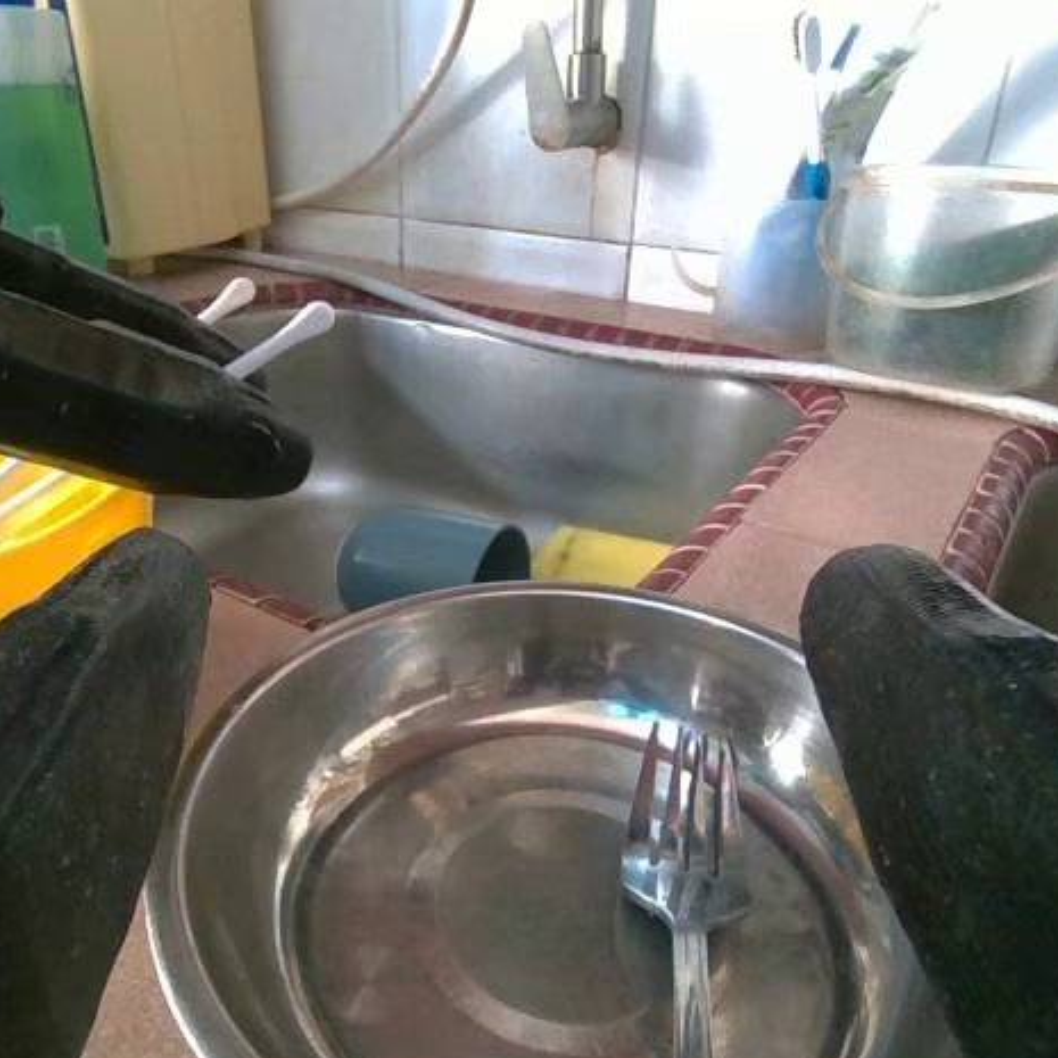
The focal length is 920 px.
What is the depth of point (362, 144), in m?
0.685
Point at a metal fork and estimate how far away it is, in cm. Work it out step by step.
Position in the image: (679, 854)
Edge pixels: (642, 907), (747, 907)
Apparent span = 747 − 642 = 105 px
Real span ≈ 1.9 cm
Depth = focal length × real span ÷ apparent span = 920 × 1.9 ÷ 105 = 16.6 cm
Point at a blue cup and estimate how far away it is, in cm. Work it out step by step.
Position in the image: (401, 551)
Edge pixels: (338, 566), (522, 533)
Apparent span = √((522 − 338)² + (566 − 533)²) = 187 px
Real span ≈ 10.3 cm
Depth = focal length × real span ÷ apparent span = 920 × 10.3 ÷ 187 = 50.7 cm
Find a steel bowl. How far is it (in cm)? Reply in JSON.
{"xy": [385, 899], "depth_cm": 17.7}
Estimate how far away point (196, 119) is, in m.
0.646
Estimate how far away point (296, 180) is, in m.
0.734
